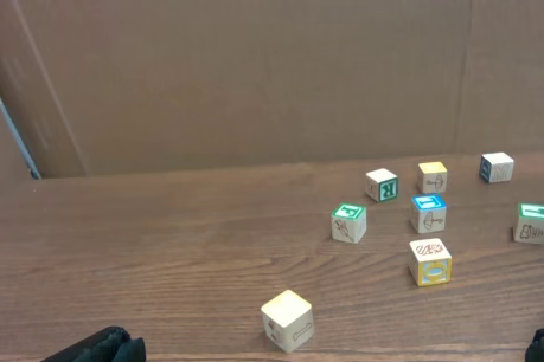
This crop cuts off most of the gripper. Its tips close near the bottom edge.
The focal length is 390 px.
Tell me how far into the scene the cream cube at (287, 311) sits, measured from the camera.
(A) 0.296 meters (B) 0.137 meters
(A)
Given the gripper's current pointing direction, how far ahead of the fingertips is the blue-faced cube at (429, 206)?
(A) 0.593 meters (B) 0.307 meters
(B)
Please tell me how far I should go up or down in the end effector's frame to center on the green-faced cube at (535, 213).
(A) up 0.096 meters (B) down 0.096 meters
(B)
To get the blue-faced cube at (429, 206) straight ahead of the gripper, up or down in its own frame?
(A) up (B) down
(B)
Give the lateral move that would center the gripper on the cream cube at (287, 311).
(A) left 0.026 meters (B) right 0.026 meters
(A)
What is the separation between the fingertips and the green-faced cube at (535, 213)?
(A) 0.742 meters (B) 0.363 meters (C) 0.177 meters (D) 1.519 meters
(B)
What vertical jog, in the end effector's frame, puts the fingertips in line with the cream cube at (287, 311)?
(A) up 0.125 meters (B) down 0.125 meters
(B)
